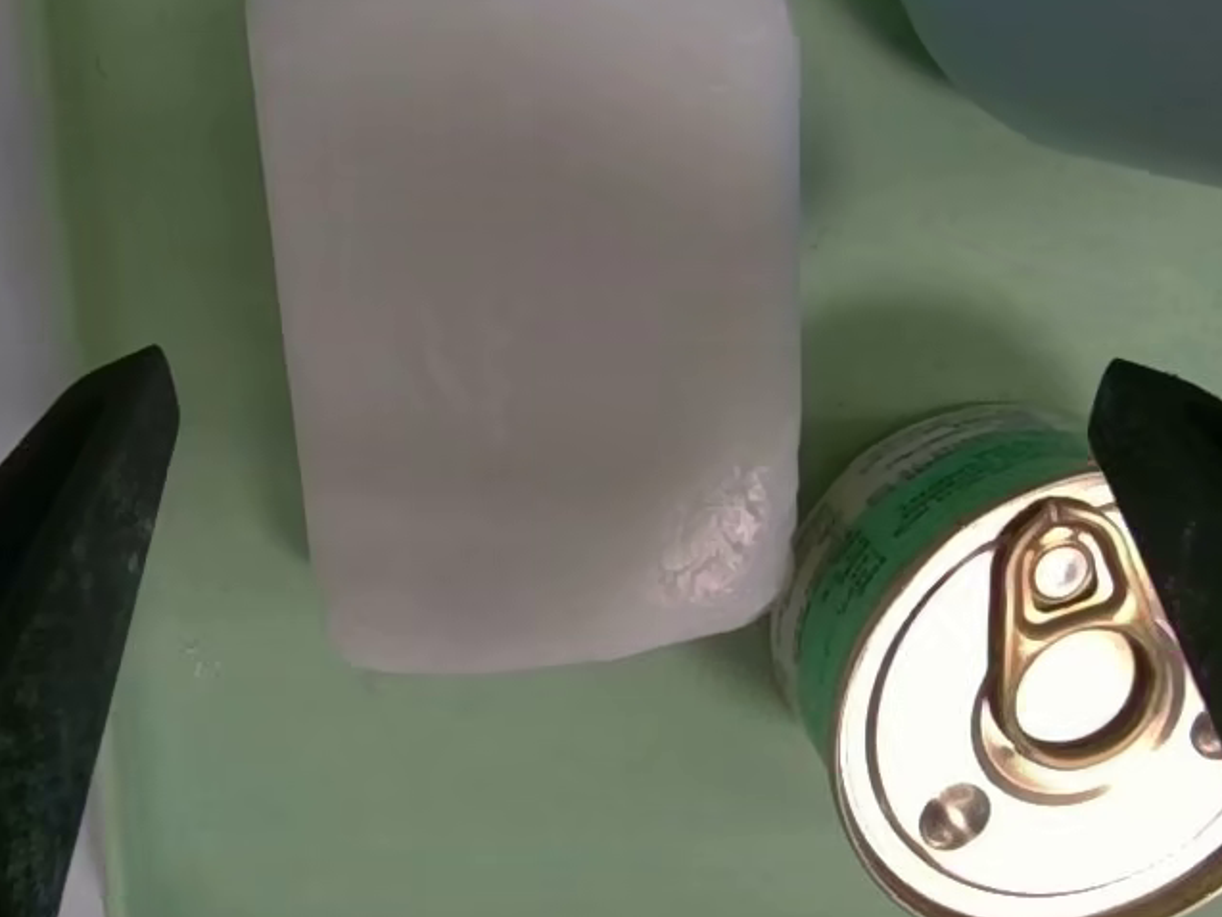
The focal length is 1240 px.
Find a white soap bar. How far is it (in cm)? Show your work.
Position in the image: (522, 68)
Edge pixels: (280, 316), (795, 257)
Span in the image = sqrt((795 - 280)**2 + (316 - 257)**2) = 518 px
Real span ~ 5.8 cm
Depth = focal length * real span / span in the image = 1240 * 5.8 / 518 = 13.9 cm
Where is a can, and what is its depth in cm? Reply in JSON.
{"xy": [983, 672], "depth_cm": 14.7}
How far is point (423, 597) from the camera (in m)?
0.146
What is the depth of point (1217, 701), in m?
0.103
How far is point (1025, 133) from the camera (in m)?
0.154
